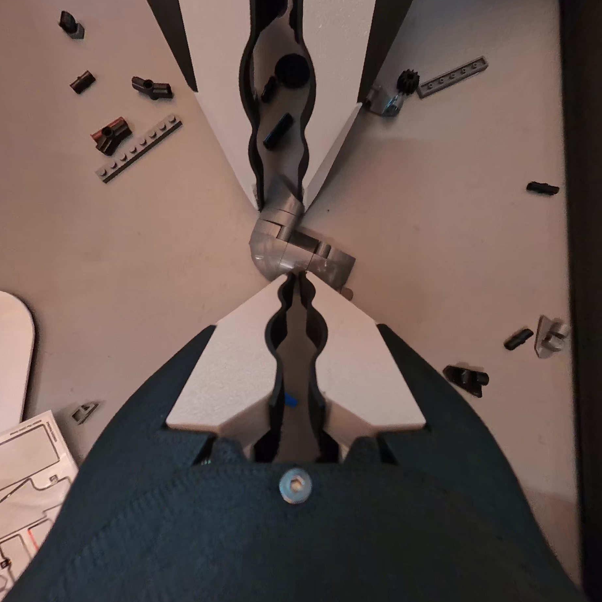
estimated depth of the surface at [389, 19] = 0.09 m.
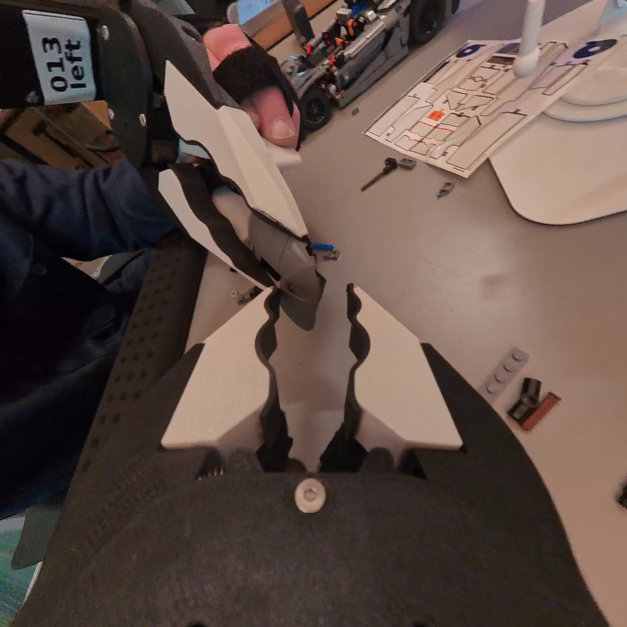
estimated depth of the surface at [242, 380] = 0.08 m.
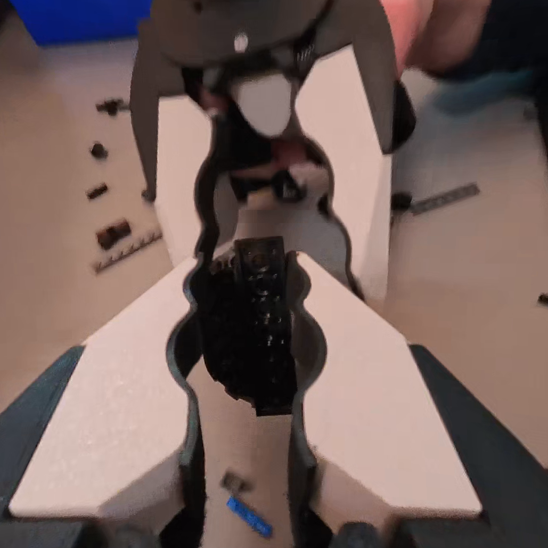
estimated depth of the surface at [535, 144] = 0.33 m.
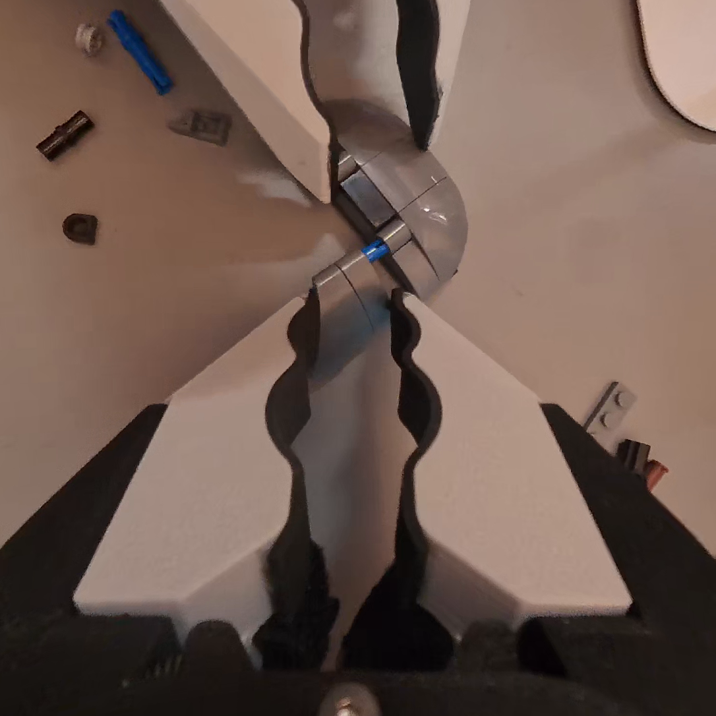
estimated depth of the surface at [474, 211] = 0.17 m.
